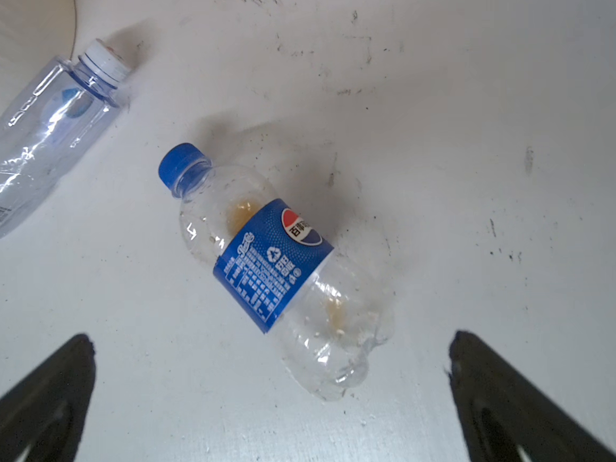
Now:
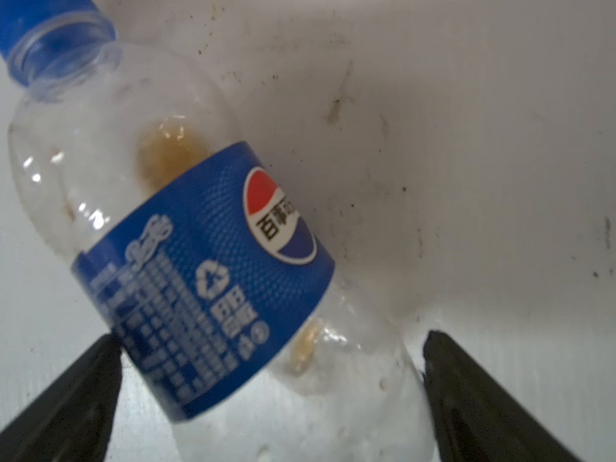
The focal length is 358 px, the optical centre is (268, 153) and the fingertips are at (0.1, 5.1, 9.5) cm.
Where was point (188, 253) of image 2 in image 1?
[262, 245]
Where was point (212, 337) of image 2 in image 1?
[278, 277]
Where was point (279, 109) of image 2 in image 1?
[301, 183]
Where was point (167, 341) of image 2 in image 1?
[260, 284]
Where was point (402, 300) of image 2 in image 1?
[385, 278]
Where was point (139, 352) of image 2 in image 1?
[248, 295]
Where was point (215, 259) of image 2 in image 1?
[273, 245]
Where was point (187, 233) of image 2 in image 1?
[260, 237]
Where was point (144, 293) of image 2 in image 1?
[247, 265]
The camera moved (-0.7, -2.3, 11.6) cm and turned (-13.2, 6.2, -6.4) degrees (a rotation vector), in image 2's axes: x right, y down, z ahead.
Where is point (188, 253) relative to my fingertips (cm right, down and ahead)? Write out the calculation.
In image 1: (262, 245)
Lens distortion: small, but non-square pixels can throw off triangulation
Depth by eye ≈ 7.8 cm
Right of the camera ≈ -1.7 cm
Down from the camera ≈ 2.0 cm
Offset = (right, down, depth) - fingertips = (-1.7, 2.0, 7.8) - (0.1, 5.1, 9.5) = (-1.8, -3.1, -1.7) cm
Between the fingers? no
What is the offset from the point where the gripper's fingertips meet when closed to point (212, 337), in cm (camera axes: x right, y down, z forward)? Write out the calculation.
In image 1: (278, 277)
Lens distortion: small
Without the rotation = (278, 277) rotated by (13.2, -6.2, 6.4) degrees = (231, 189)
Disparity in y = 189 - 337 = -148 px
Pixels from centre = 189 - 153 = 36 px
Depth = (focal length × move down - pixels from centre × move ahead) / disparity = (358 × (-2.3) - 36 × 11.6) / (-148) = (-823.4 - 417.6) / (-148) = -1241 / (-148) = 8.4 cm
Right of the camera ≈ -1.3 cm
Down from the camera ≈ 4.0 cm
Offset = (right, down, depth) - fingertips = (-1.3, 4.0, 8.4) - (0.1, 5.1, 9.5) = (-1.4, -1.1, -1.1) cm
Between the fingers? maybe
